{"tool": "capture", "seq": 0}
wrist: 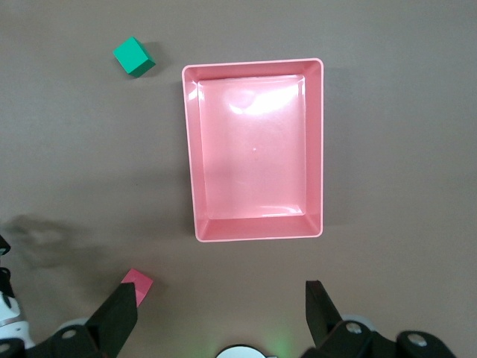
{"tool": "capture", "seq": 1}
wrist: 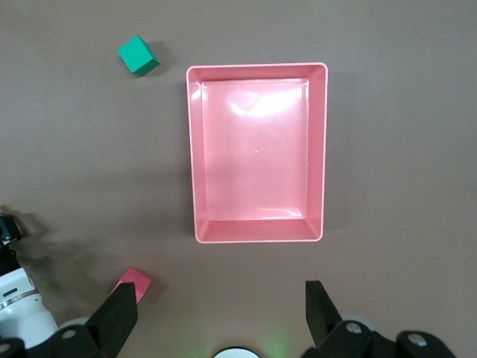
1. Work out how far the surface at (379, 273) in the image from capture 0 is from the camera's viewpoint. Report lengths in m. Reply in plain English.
Estimated at 0.667 m.
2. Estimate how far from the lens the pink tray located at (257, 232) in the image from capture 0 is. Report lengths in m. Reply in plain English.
Maybe 0.570 m.
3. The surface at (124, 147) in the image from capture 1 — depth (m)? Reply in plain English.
Looks like 0.618 m.
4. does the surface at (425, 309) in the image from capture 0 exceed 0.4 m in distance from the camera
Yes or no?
yes
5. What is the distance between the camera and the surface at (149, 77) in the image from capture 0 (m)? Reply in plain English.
Close to 0.589 m.
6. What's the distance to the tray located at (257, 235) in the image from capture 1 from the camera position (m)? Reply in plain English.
Close to 0.569 m.
